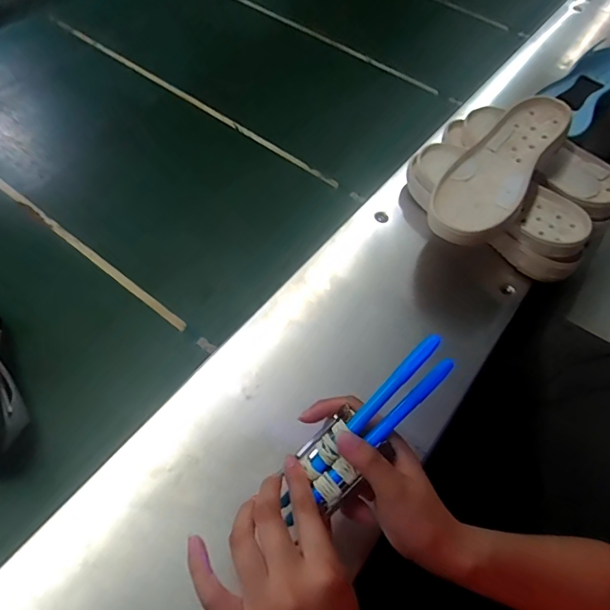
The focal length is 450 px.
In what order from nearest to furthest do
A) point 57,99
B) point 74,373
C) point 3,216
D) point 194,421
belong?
1. point 194,421
2. point 74,373
3. point 3,216
4. point 57,99

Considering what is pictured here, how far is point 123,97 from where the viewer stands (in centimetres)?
73.8

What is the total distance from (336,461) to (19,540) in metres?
0.325

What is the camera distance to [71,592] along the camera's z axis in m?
0.358

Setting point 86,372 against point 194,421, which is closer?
point 194,421

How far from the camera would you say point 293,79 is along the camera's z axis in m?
0.926

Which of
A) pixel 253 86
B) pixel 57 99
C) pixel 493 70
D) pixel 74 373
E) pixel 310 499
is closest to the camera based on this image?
pixel 310 499

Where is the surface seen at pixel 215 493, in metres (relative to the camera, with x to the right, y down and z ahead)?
(-0.080, 0.169, 0.403)

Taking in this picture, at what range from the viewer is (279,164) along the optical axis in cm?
67.7

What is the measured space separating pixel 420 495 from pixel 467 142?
0.520 meters

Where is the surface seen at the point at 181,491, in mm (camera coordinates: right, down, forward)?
(-110, 166, 402)

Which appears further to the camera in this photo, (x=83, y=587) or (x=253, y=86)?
(x=253, y=86)

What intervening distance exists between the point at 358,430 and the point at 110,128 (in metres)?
0.648

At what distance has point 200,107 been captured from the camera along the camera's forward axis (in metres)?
0.737

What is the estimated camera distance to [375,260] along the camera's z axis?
573 millimetres

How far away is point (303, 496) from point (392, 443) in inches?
2.85

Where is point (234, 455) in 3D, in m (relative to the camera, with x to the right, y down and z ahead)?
(-0.067, 0.143, 0.426)

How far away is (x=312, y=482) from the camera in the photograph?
0.309 m

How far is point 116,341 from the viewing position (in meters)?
0.515

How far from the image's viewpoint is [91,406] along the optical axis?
49.2 centimetres

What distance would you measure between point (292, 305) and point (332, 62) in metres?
0.579

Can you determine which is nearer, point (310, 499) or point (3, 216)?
point (310, 499)

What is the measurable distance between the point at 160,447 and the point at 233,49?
2.654 ft
